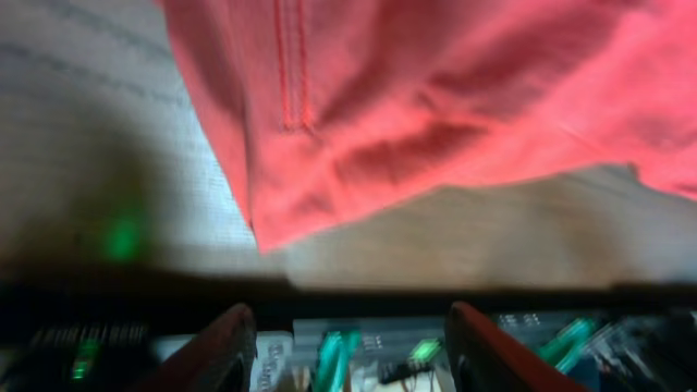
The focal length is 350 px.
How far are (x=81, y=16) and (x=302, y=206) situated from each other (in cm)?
9.0

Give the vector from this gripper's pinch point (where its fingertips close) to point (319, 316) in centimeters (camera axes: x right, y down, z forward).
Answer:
(-1.9, 4.1, 12.4)

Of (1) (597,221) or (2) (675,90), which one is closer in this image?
(2) (675,90)

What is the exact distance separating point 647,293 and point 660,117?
28.9 centimetres

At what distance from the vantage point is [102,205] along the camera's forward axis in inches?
5.84

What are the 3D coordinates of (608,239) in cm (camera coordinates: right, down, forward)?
(19.9, 3.3, 27.2)

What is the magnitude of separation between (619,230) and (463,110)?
225mm

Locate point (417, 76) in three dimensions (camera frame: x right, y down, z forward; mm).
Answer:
(22, -40, 117)

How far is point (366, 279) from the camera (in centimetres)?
23.0

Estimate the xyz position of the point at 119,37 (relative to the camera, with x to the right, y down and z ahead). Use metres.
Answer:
(-0.073, -0.050, 0.110)

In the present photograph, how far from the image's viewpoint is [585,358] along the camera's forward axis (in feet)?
1.142

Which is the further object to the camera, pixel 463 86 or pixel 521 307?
pixel 521 307

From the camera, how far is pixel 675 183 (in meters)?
0.235

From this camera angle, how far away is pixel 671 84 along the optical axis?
16.7 cm

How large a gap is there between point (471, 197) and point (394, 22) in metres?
0.119

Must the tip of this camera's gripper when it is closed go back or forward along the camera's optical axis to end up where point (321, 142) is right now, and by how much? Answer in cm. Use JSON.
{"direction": "forward", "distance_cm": 2.6}

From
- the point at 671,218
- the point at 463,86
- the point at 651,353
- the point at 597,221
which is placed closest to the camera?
the point at 463,86

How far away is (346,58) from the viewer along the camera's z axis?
0.110 m

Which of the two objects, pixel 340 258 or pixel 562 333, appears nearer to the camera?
pixel 340 258

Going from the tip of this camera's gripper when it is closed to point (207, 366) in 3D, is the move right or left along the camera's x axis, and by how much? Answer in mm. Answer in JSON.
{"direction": "left", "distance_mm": 26}

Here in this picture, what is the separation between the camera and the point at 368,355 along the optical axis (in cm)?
26.0

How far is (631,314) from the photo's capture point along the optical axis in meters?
0.328

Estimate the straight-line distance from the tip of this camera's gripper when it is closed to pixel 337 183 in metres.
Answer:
0.055

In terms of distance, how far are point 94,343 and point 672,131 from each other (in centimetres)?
31.3

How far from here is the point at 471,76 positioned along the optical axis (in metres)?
0.122

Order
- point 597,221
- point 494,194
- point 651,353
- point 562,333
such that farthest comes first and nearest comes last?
1. point 651,353
2. point 562,333
3. point 597,221
4. point 494,194

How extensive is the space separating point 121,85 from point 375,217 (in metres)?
0.127
